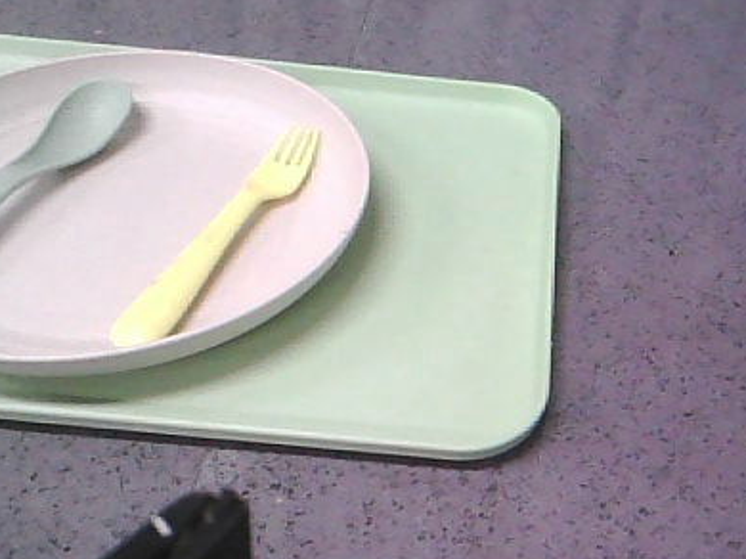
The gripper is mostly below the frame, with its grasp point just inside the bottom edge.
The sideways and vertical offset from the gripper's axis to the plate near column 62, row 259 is 20.4 centimetres to the left and 6.2 centimetres down.
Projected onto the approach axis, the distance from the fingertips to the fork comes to 26.6 centimetres.
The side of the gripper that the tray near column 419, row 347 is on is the left.
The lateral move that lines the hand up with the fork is 15.2 centimetres to the left.
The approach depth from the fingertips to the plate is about 30.2 centimetres.
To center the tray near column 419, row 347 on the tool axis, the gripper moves 4.2 centimetres to the left and 8.9 centimetres down.
